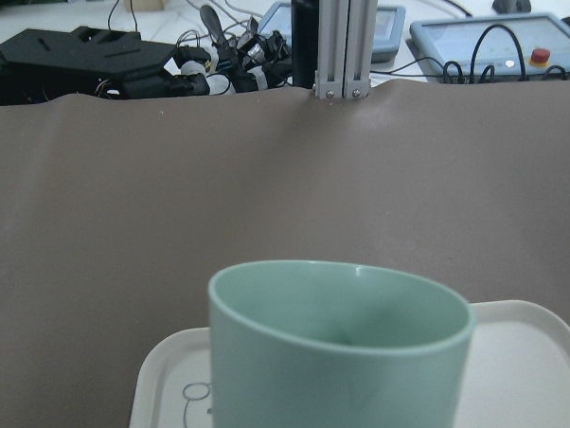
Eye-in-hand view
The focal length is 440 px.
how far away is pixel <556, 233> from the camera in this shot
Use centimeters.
39.7 cm.

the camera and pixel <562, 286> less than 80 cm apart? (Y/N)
Y.

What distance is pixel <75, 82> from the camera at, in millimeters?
617 mm.

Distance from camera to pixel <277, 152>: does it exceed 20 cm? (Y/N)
Y.

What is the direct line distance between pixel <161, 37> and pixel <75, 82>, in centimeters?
43.2 cm.

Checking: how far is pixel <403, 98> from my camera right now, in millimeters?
564 mm.

